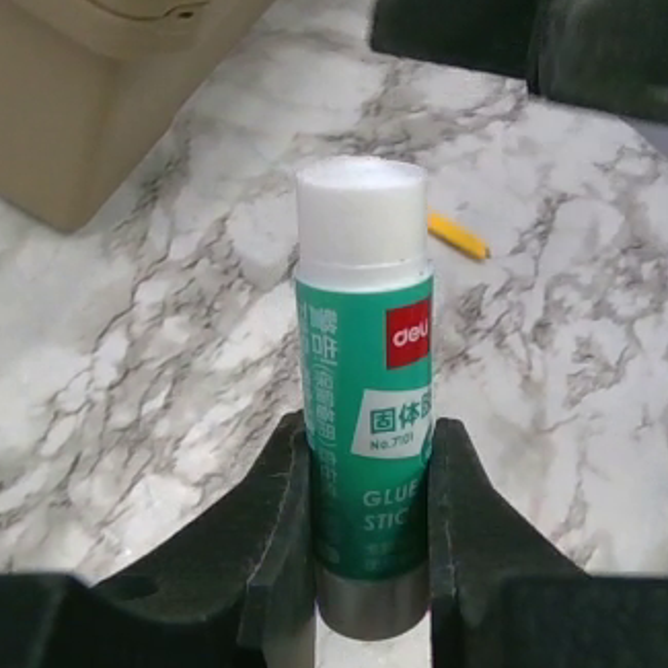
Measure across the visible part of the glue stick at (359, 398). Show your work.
True size ≈ 1.8 cm
Opposite edges: (305, 398), (430, 398)
Size in the image = 430 − 305 = 125 px
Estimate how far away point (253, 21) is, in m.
0.581
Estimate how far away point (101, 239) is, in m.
0.443
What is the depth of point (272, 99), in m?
0.560
